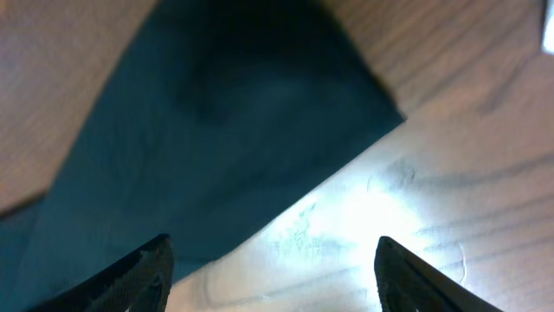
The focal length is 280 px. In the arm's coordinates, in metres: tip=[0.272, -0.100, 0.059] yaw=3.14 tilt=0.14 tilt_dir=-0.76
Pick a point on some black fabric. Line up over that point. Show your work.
Black fabric: at (243, 105)
Spot straight below the gripper: (287, 173)
Offset right in the picture ≈ -0.024 m
Offset up in the picture ≈ 0.040 m
Picture right, in the arm's axes = (cos(yaw), sin(yaw)) = (cos(3.14), sin(3.14)) = (-1.000, 0.002)
Picture up, in the arm's axes = (-sin(yaw), cos(yaw)) = (-0.002, -1.000)
Move = offset right × picture right + offset up × picture up = -0.024 × (-1.000, 0.002) + 0.040 × (-0.002, -1.000) = (0.024, -0.040) m
Target = tip + move = (0.272, -0.100) + (0.024, -0.040) = (0.296, -0.140) m
Length of the move = √(0.024² + (-0.040)²) = 0.047 m
Lined up already (within 0.02 m)? 0.047 ≥ 0.02, so no
